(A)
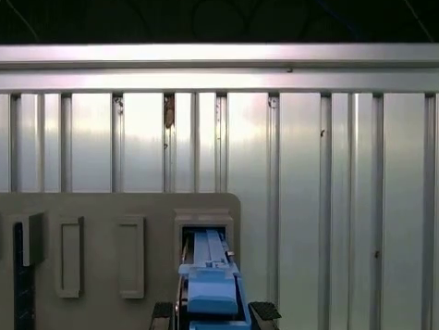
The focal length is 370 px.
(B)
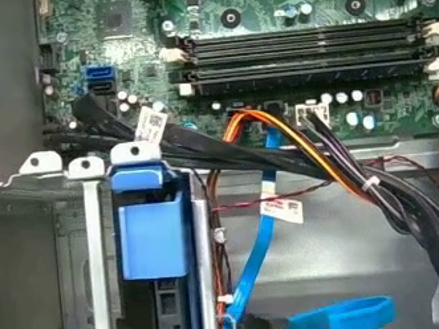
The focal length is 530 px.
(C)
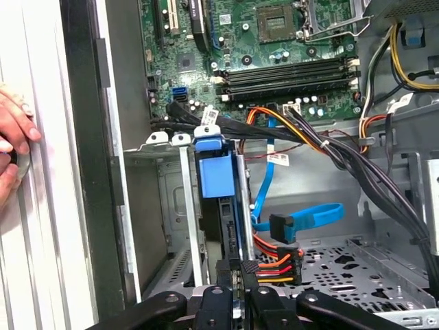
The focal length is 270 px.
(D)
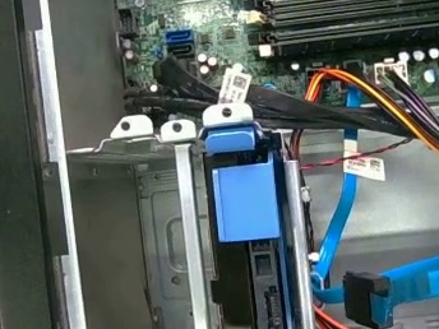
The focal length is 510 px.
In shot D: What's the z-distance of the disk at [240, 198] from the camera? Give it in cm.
I'd estimate 17.7 centimetres.

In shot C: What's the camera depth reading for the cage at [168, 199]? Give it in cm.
About 34.0 centimetres.

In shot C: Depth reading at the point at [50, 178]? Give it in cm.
The point at [50, 178] sits about 35.6 centimetres away.

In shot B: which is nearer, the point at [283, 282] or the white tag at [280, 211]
Going with the white tag at [280, 211].

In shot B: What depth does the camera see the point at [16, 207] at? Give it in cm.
Looks like 26.6 centimetres.

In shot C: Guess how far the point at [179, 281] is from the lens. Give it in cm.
Roughly 23.2 centimetres.

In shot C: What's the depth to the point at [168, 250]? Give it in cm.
Around 33.9 centimetres.

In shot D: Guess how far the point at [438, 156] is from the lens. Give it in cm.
The point at [438, 156] sits about 32.0 centimetres away.

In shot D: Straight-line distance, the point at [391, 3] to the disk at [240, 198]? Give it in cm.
approx 19.0 centimetres

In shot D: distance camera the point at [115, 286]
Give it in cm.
Roughly 26.6 centimetres.

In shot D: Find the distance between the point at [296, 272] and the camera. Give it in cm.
About 18.5 centimetres from the camera.

